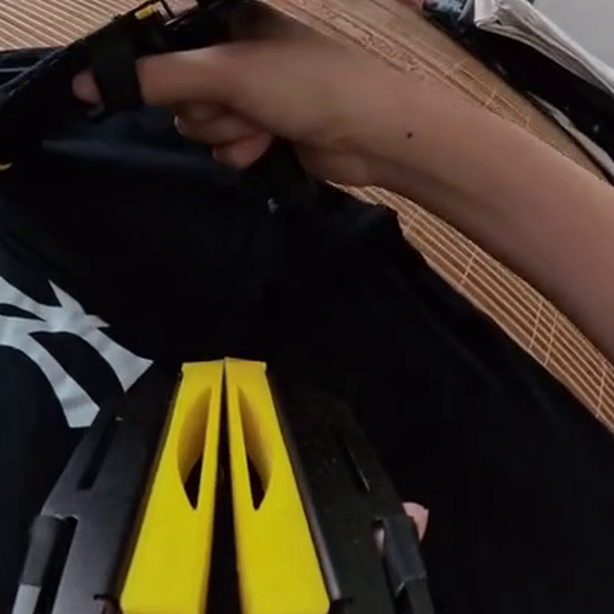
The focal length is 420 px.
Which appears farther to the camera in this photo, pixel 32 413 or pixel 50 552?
pixel 32 413

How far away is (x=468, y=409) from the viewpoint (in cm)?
30.8

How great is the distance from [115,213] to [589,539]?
47.2cm

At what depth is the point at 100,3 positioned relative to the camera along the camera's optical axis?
0.402 metres

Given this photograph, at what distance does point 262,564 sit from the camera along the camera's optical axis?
0.210ft

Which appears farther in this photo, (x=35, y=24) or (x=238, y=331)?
(x=35, y=24)

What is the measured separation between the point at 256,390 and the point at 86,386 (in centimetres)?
13.8

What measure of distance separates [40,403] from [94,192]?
14.7 cm

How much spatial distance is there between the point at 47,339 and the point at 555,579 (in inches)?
16.29

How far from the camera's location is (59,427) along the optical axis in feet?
0.595

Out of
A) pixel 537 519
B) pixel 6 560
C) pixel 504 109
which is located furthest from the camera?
pixel 504 109

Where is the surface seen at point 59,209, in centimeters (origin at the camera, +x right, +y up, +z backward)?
(-15.5, 6.7, -24.0)

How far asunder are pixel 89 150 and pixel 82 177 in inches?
1.09

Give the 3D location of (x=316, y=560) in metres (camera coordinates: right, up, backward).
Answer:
(0.003, -0.044, -0.066)

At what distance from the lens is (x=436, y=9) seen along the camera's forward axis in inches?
33.00

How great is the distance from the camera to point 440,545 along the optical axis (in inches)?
9.94

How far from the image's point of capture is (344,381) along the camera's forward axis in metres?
0.275

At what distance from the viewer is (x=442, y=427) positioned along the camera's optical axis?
29.2 cm

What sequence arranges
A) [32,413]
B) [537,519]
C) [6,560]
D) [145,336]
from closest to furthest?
1. [6,560]
2. [32,413]
3. [145,336]
4. [537,519]

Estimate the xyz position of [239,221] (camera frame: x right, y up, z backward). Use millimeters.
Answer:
(-46, 61, -295)

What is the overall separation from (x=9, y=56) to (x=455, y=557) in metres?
0.534

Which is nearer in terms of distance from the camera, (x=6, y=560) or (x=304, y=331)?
(x=6, y=560)

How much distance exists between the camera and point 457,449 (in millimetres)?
289
